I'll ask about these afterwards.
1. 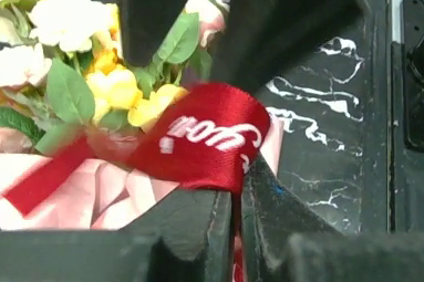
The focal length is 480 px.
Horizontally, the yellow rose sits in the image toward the left.
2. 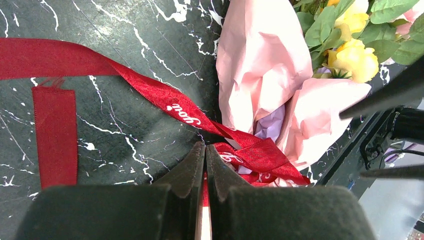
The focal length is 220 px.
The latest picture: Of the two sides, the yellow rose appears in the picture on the right.
